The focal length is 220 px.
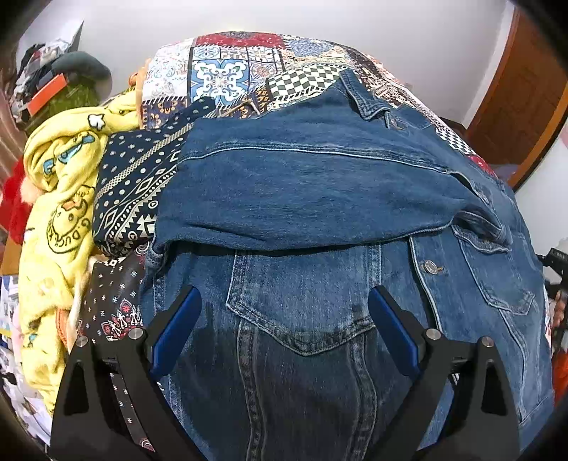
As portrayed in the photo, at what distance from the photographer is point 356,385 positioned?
0.098 m

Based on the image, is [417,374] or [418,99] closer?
[417,374]

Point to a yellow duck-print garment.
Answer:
(60, 213)

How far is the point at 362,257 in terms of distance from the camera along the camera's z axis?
0.538 feet

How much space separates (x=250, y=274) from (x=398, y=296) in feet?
0.366

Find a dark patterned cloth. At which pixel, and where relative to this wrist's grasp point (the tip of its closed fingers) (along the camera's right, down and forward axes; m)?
(135, 188), offset (-0.178, -0.083, 0.082)

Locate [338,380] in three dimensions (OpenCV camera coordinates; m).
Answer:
(0.032, 0.088, 0.101)

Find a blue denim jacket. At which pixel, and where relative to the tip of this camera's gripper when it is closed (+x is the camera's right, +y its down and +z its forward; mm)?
(320, 199), offset (31, -61, 54)

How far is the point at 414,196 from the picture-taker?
0.619ft

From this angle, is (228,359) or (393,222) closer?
(228,359)

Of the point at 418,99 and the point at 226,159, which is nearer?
the point at 226,159

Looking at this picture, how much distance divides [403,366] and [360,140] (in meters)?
0.225

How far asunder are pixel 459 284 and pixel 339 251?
4.76 inches

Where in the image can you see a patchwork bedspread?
[220, 75]

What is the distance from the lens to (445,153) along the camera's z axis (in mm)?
253

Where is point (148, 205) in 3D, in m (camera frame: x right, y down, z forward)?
(-0.142, -0.025, 0.195)

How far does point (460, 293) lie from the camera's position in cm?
13.7

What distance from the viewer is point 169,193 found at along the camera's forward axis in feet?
0.598

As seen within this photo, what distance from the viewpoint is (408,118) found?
0.278 meters

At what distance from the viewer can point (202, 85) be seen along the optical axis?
0.359 metres

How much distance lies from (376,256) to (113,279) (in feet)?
0.827
